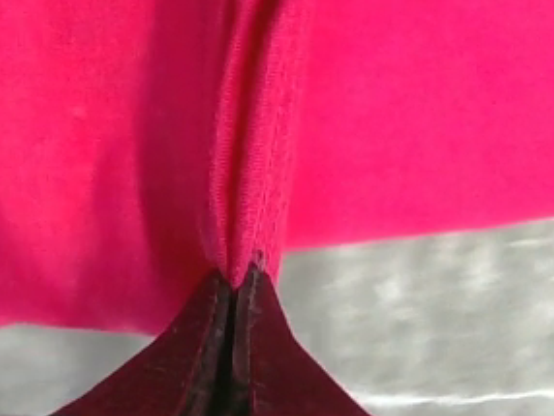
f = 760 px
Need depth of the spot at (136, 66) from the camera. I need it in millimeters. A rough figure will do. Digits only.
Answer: 165
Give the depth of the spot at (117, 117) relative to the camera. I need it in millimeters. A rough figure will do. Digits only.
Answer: 168
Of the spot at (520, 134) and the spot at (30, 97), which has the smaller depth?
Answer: spot at (30, 97)
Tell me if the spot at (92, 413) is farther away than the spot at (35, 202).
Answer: Nope.
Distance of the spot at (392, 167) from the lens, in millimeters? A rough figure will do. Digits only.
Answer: 214
